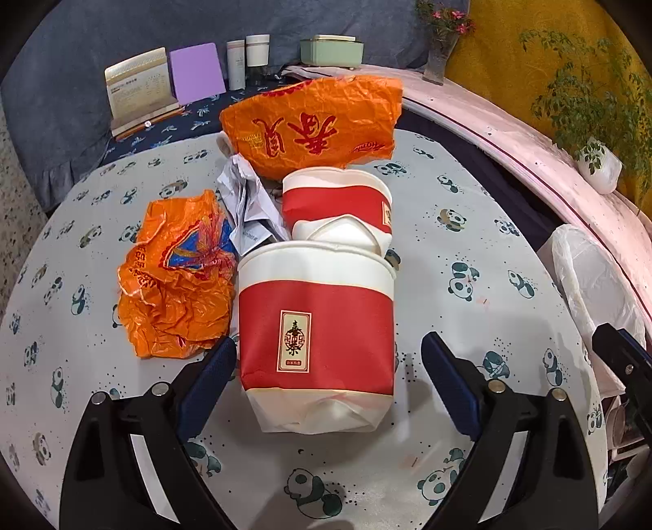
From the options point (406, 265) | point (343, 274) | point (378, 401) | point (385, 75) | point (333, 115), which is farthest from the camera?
point (385, 75)

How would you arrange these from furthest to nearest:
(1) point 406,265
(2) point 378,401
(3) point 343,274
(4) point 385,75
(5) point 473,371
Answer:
(4) point 385,75
(1) point 406,265
(3) point 343,274
(2) point 378,401
(5) point 473,371

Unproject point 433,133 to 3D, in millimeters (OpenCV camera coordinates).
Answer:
(219, -270, 430)

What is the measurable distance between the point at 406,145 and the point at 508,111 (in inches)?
34.68

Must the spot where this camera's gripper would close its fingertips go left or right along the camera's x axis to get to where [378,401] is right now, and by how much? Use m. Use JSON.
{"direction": "right", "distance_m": 0.023}

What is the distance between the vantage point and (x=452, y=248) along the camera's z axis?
191 millimetres

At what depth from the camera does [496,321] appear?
148 mm

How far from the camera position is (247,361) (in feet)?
0.313

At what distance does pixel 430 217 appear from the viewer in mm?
215

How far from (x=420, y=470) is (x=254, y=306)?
0.402 feet

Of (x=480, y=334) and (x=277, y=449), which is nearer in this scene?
(x=277, y=449)

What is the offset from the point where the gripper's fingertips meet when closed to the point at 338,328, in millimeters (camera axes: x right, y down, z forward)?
(5, -7, -24)

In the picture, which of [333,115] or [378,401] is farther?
[333,115]

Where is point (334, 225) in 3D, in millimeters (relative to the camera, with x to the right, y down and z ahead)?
(4, -21, 133)

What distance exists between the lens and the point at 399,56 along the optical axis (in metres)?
0.811

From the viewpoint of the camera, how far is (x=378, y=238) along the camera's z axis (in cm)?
13.9

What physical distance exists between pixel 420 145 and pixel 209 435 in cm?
40.7

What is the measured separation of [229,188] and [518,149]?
0.447 metres

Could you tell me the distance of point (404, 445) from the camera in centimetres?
10.2

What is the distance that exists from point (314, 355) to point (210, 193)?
157mm

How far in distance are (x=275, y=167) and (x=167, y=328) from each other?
143 millimetres

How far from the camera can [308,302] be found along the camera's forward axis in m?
0.110

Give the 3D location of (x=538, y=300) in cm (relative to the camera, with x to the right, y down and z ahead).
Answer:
(18.6, 3.1, 16.0)

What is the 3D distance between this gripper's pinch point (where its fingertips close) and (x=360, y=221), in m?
0.061

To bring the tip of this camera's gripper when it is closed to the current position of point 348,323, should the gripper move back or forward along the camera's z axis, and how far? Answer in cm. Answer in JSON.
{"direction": "back", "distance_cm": 2.2}

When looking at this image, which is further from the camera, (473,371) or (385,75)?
(385,75)

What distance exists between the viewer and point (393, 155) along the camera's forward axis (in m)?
0.290
